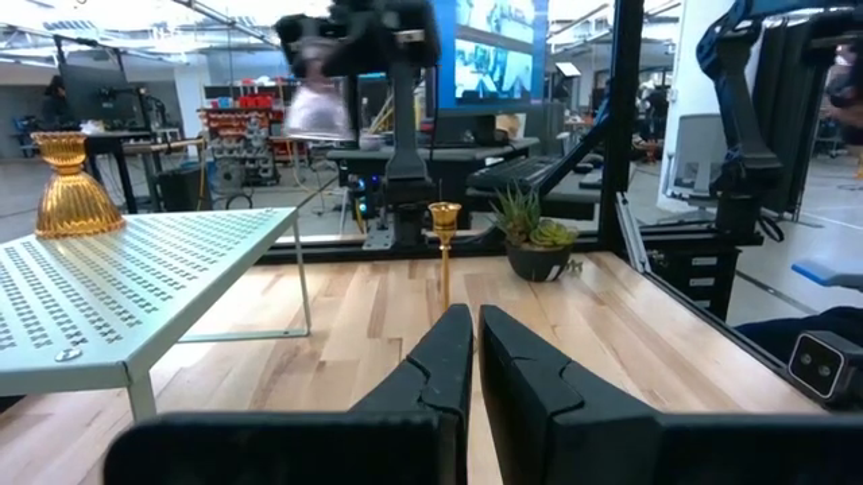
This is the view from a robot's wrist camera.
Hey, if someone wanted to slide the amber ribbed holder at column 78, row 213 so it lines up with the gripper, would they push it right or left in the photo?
right
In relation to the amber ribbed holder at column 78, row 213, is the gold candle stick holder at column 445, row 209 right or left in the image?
right
